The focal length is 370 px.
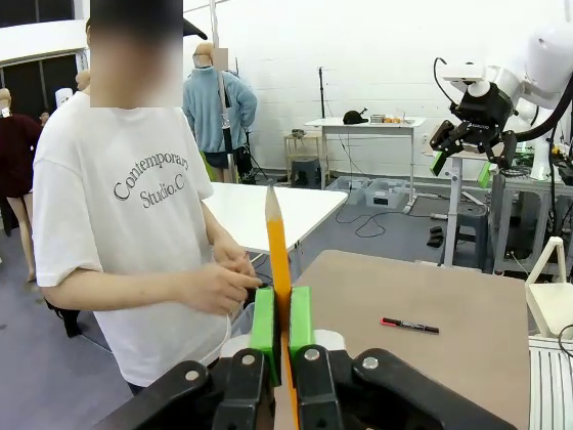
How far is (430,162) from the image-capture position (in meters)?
4.069

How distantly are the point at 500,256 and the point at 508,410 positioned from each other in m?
2.019

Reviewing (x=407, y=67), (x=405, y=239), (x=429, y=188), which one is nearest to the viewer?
(x=405, y=239)

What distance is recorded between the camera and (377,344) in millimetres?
729

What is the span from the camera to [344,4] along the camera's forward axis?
3.783 metres

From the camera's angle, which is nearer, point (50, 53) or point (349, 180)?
point (349, 180)

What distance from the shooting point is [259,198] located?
163.2cm

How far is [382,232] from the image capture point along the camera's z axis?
3.239 meters

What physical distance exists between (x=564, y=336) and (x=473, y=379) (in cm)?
48.1

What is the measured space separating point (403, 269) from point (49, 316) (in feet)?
8.575

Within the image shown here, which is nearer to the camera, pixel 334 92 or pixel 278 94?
pixel 334 92

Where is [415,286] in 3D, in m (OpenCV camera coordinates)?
(0.331, 0.182, 0.901)

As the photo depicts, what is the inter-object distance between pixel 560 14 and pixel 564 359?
12.530ft

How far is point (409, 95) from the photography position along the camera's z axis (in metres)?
3.865

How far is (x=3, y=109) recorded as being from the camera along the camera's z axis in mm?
2422

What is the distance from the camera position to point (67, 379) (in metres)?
1.778

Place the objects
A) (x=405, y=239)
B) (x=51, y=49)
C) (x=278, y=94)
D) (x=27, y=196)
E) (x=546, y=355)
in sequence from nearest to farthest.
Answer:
(x=546, y=355), (x=27, y=196), (x=405, y=239), (x=278, y=94), (x=51, y=49)

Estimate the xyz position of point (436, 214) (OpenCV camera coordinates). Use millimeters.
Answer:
(1455, -4, 3416)

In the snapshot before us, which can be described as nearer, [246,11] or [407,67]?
[407,67]

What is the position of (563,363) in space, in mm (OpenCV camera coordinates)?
(701, 376, 699)

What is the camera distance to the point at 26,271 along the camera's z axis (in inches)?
119.98

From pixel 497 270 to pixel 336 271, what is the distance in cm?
184.1

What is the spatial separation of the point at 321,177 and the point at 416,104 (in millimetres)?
1362
